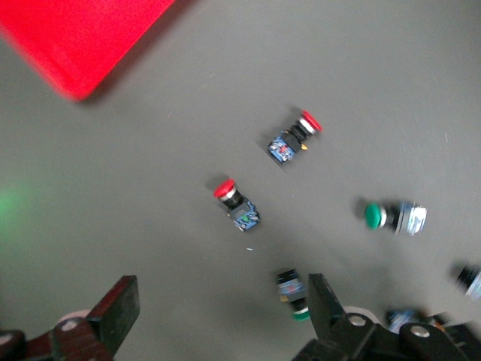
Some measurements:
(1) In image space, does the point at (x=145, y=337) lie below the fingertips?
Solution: Yep.
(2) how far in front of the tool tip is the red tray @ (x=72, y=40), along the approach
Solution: Along the tool axis, the red tray @ (x=72, y=40) sits beyond the tool tip by 11.0 inches.
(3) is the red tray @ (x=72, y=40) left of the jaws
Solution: Yep
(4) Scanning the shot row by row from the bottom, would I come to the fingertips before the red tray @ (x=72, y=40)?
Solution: Yep.
